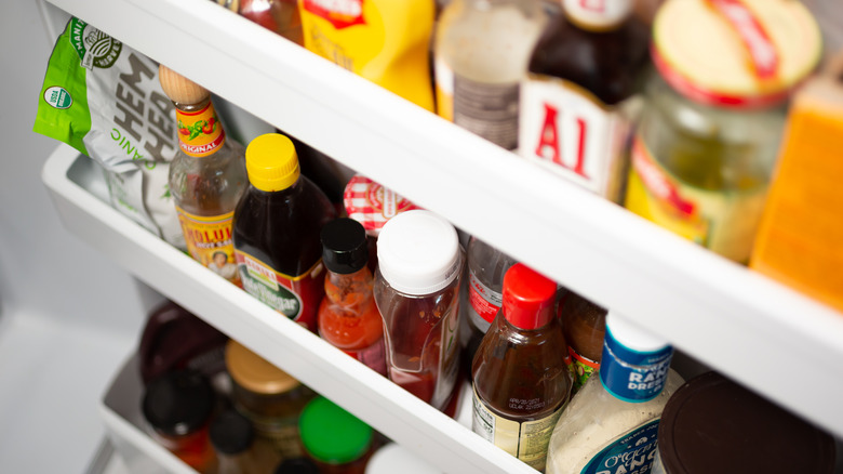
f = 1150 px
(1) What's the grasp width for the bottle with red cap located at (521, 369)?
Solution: 5.8 cm.
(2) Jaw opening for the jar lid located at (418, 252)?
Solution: 5.1 cm.
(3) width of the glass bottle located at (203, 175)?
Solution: 5.2 cm.
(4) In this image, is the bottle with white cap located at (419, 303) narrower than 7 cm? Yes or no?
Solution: Yes.
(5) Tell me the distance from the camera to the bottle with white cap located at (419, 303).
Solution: 72.2 cm.
